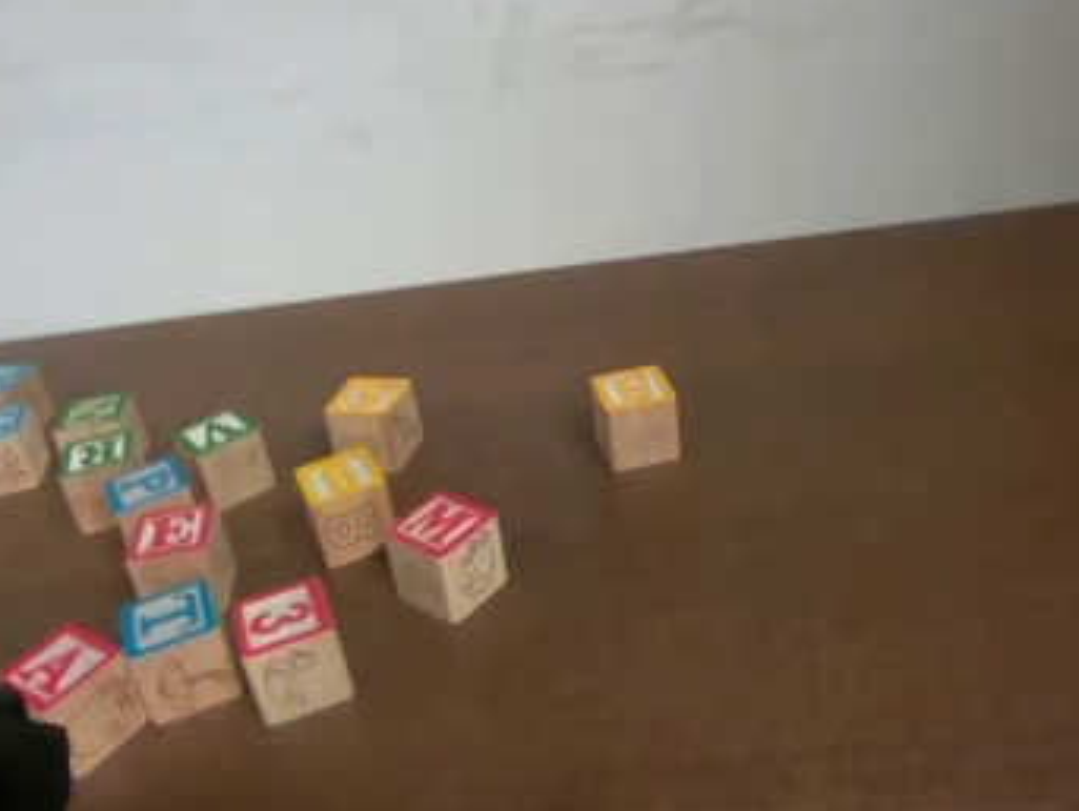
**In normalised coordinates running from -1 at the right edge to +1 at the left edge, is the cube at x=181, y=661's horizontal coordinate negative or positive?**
Positive.

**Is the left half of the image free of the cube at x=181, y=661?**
No.

